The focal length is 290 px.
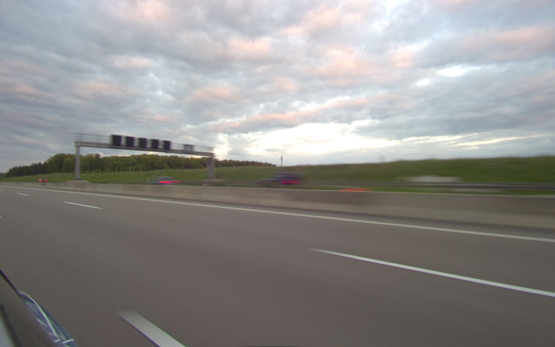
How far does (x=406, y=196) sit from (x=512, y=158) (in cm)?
2546

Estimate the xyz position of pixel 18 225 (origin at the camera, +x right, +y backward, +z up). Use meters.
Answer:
(-8.10, -9.16, -1.63)

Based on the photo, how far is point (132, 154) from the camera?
41.1 metres

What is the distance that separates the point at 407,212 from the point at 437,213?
0.85m

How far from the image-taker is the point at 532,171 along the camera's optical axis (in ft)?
81.6

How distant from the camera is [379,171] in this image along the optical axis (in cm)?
3389

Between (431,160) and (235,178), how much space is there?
2919 cm

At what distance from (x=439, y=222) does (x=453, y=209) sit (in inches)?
23.2

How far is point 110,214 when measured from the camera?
1170 centimetres

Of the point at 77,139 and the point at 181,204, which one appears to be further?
the point at 77,139

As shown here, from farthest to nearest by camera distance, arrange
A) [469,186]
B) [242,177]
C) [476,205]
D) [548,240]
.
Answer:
[242,177] → [469,186] → [476,205] → [548,240]

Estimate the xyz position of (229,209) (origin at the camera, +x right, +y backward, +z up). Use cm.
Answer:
(-187, -1232, -155)

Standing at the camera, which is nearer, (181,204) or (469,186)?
(181,204)

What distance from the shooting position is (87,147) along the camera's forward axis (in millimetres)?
36591

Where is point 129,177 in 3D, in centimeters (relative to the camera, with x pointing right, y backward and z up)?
(-3951, -7911, -147)

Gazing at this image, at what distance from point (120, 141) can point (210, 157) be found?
15.2 meters

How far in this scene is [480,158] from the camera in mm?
28958

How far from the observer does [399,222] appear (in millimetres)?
8333

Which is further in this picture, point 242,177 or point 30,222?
point 242,177

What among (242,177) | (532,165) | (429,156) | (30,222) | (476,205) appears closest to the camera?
(476,205)

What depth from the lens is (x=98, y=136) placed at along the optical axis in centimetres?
3754

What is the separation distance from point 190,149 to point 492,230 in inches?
1770

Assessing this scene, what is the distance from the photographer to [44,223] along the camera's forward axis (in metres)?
9.34
